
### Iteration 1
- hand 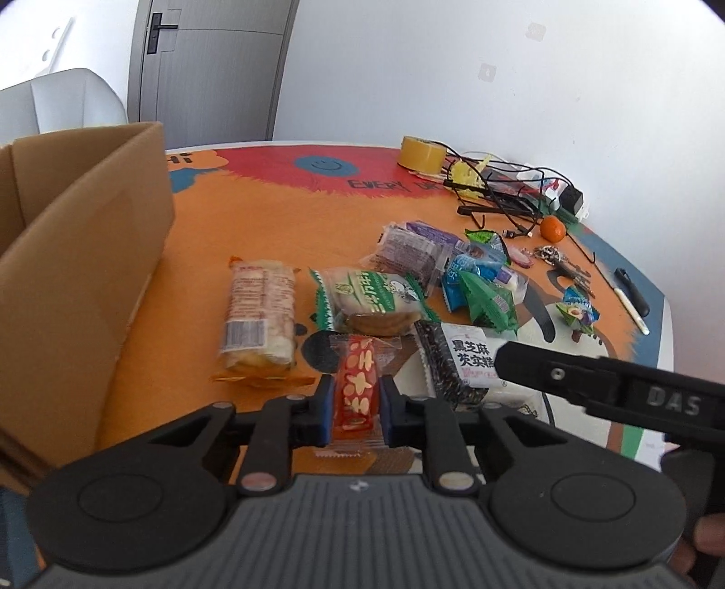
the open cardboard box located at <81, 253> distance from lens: 10 centimetres
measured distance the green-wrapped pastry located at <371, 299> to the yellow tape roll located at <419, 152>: 40 centimetres
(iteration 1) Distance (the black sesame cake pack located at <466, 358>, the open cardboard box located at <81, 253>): 19 centimetres
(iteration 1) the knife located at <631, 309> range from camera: 35 centimetres

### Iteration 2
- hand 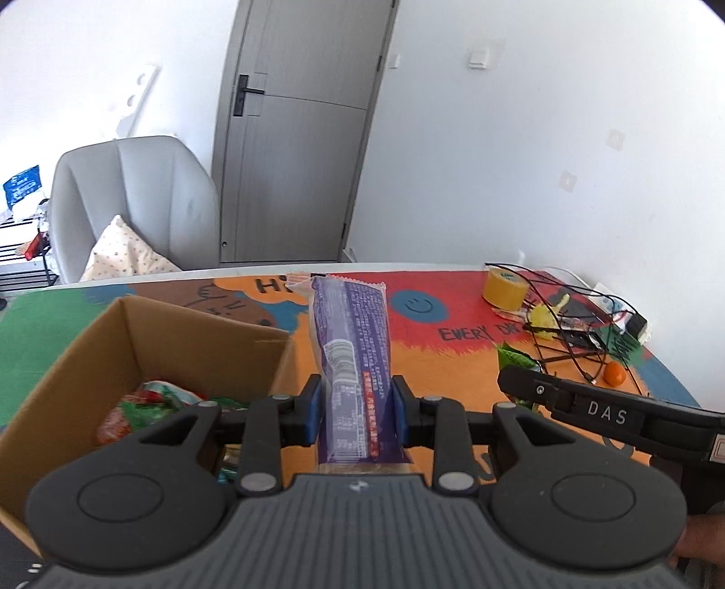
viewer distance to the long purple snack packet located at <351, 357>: 14 centimetres

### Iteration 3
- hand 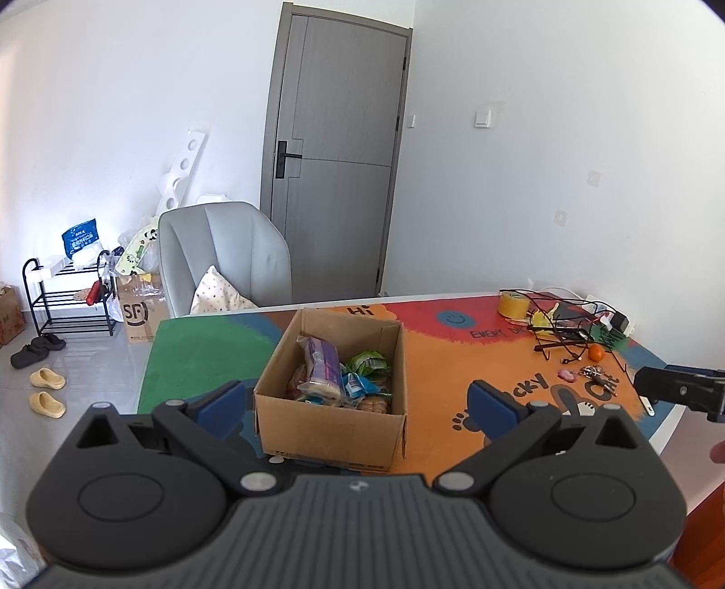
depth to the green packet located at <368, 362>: 47 centimetres
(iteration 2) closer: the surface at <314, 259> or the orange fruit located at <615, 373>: The orange fruit located at <615, 373>
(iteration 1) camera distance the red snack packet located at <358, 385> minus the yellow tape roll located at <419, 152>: -38 centimetres
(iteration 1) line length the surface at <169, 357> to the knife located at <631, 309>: 52 centimetres
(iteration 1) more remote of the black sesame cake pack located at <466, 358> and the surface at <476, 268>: The surface at <476, 268>
